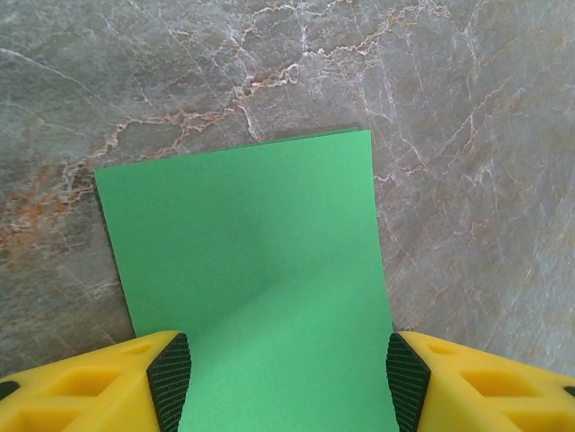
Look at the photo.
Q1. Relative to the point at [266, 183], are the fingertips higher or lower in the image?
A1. Lower

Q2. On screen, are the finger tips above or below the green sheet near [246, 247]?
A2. Below

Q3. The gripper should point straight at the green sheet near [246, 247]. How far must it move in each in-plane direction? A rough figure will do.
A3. Left 0.01 meters, up 0.02 meters

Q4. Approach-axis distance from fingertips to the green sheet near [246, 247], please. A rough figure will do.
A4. 0.02 meters

